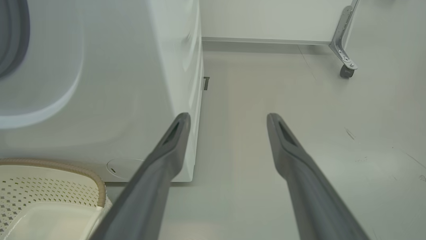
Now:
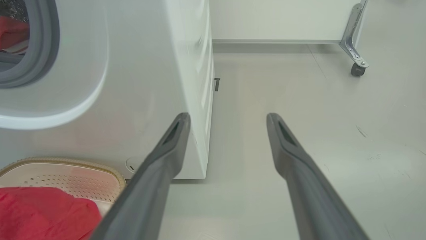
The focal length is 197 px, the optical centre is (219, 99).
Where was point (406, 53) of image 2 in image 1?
[393, 56]
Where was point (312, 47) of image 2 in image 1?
[302, 48]
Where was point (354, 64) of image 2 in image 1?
[343, 66]
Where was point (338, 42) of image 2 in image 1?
[328, 44]
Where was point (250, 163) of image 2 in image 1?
[239, 164]
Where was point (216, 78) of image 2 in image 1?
[206, 77]
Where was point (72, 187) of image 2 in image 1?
[49, 190]
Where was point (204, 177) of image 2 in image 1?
[190, 179]
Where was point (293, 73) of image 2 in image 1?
[283, 73]
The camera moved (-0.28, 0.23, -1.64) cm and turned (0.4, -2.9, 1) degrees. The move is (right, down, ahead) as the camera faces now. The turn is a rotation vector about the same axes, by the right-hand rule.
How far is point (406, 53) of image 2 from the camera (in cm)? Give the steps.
Match in image 1: (393, 56)
Lens distortion: too large to triangulate
Depth ≈ 84.5 cm
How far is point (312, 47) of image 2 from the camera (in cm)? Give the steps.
Match in image 1: (302, 48)
Lens distortion: small
Corrected for the turn = (302, 48) rotated by (-0.4, 2.9, -1) degrees = (313, 47)
Parallax in x = 313 − 312 = 1 px, too small to triangulate
Depth ≈ 89.9 cm
